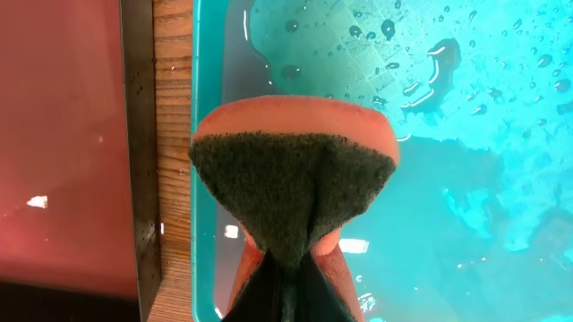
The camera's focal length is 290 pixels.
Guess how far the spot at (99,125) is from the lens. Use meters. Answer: 0.192 meters
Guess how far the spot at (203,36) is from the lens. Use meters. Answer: 0.157 meters
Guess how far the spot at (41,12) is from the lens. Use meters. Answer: 0.170 meters
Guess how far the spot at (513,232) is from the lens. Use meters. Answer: 0.196 meters
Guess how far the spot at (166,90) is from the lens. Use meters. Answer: 0.183 meters
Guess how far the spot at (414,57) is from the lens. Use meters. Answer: 0.164 meters
